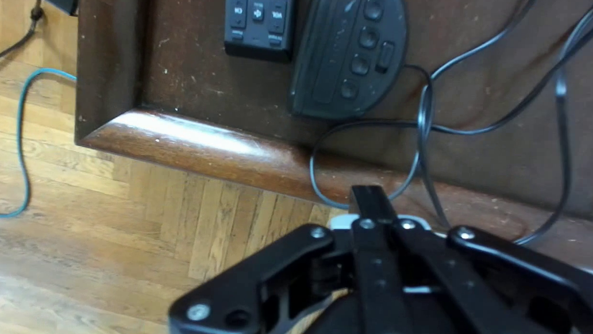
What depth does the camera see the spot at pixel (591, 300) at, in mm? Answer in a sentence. Relative to the camera, the spot at pixel (591, 300) sits at a depth of 89 mm.
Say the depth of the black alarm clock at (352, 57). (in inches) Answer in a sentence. Looking through the camera, the black alarm clock at (352, 57) is about 8.2 in away.
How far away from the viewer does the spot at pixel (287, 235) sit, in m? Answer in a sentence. The spot at pixel (287, 235) lies at roughly 0.118 m from the camera.
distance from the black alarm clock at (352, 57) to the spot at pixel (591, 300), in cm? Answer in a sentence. The real-world distance between the black alarm clock at (352, 57) and the spot at pixel (591, 300) is approximately 16.1 cm.
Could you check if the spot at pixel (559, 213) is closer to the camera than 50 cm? yes
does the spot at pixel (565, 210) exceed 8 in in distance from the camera yes
